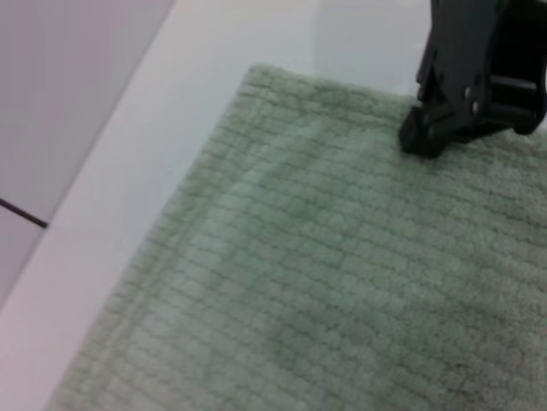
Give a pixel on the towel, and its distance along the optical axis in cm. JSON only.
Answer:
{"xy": [299, 282], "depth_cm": 26.7}

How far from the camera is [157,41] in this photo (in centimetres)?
39.4

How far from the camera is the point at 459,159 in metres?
0.263

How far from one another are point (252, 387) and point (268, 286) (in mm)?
50

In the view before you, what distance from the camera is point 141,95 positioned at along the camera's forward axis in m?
0.377

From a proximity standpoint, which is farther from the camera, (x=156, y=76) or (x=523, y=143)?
(x=156, y=76)

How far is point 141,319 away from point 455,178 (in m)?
0.184

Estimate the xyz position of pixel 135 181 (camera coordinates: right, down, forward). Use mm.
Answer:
(-87, -18, 345)

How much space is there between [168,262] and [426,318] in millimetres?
146

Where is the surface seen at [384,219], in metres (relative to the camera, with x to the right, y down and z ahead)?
(0.059, 0.006, 0.264)

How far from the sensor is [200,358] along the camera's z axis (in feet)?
0.886

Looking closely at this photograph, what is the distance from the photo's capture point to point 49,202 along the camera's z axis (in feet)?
1.186

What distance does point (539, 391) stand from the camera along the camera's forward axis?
21.2 centimetres

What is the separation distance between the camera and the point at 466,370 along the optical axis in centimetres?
22.3

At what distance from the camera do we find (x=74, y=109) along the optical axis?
1.161ft

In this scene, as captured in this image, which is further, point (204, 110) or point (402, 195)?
point (204, 110)

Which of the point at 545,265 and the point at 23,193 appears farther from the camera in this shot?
the point at 23,193

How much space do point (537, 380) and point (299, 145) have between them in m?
0.166
